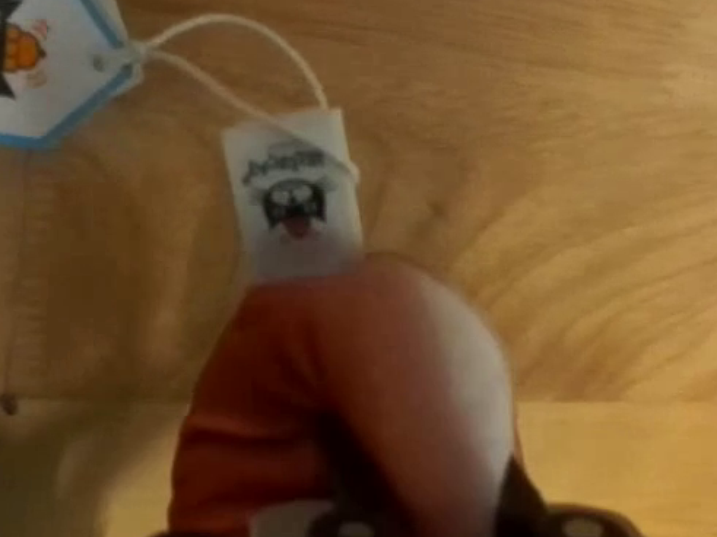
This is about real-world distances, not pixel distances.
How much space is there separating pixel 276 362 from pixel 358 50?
0.082 meters

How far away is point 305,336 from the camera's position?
0.156 m

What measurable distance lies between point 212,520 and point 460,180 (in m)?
0.111

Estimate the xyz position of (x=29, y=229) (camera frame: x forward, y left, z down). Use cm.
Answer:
(20.5, 6.5, -0.8)

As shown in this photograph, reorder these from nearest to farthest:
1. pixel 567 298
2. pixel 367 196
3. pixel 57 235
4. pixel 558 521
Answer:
pixel 558 521, pixel 57 235, pixel 367 196, pixel 567 298

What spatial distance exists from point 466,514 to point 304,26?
10.7cm

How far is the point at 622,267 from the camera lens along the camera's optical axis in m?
0.271

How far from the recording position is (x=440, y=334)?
0.154 meters

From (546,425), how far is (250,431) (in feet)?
0.482

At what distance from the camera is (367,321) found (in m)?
0.154

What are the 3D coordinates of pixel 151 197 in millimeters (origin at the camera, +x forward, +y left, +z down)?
(213, 42, -14)

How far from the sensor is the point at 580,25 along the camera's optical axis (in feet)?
0.766

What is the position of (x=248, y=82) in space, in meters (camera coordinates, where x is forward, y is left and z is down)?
(0.210, 0.022, -0.036)

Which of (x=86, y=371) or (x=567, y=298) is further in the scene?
(x=567, y=298)

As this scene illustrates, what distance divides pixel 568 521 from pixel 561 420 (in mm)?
158

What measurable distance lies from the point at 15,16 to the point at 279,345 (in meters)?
0.080

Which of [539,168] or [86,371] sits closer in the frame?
[86,371]

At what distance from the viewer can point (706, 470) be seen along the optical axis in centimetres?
32.1

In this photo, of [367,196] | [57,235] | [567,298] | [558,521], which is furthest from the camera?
[567,298]

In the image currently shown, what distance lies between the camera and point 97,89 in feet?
0.650

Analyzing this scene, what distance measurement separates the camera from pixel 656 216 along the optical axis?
0.267 metres

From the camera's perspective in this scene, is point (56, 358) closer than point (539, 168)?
Yes

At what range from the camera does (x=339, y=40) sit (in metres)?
0.214
